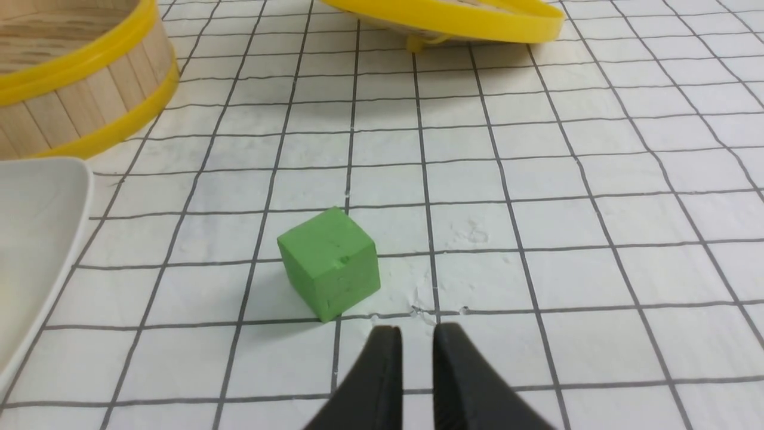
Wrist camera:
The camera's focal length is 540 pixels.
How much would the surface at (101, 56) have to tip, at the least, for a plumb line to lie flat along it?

approx. 4 deg

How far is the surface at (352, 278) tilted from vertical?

approx. 2 deg

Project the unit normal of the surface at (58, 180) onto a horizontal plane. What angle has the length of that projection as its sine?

approx. 35 deg

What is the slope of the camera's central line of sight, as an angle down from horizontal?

approx. 43 deg

